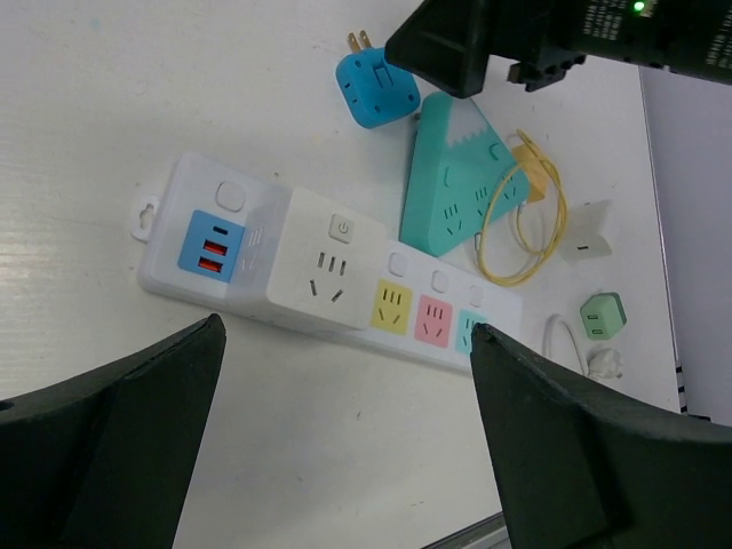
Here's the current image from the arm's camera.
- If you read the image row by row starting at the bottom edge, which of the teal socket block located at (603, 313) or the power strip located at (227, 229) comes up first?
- The teal socket block.
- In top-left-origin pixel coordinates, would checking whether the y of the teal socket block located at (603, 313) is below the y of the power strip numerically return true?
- No.
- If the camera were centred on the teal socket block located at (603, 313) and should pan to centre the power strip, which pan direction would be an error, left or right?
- Right.
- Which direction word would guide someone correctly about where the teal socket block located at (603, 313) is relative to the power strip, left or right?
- Right.
